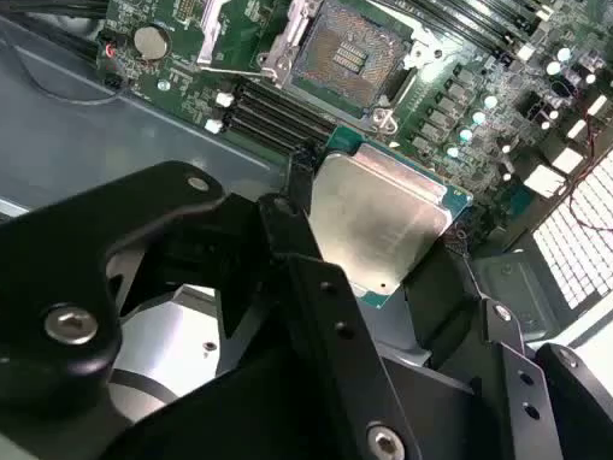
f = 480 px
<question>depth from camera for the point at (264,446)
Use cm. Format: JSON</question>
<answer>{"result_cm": 6.5}</answer>
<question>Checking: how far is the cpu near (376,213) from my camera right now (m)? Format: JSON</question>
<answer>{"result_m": 0.146}</answer>
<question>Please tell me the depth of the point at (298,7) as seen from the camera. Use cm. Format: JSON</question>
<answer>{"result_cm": 27.7}</answer>
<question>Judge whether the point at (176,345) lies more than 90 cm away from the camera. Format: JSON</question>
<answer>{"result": false}</answer>
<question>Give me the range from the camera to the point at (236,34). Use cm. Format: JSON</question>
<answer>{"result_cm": 29.9}</answer>
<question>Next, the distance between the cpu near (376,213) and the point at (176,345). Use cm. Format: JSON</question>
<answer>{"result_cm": 33.9}</answer>
